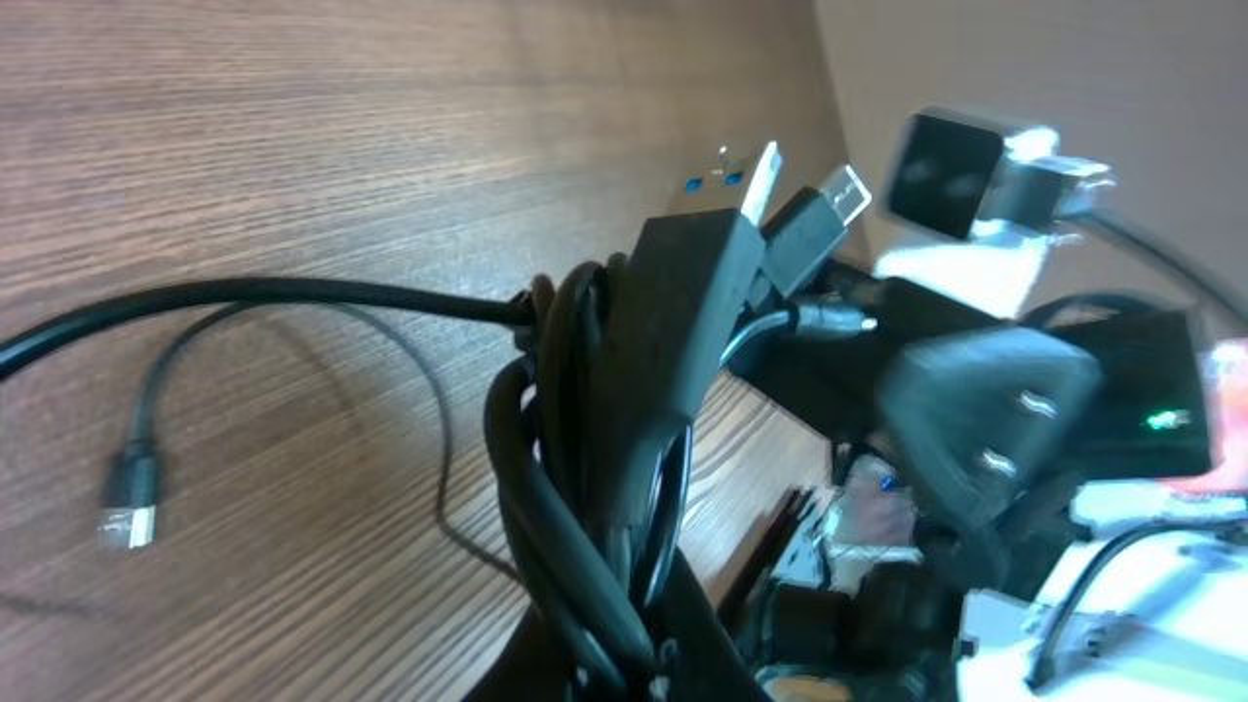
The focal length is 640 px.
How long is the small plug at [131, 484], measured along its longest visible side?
~3.5 cm
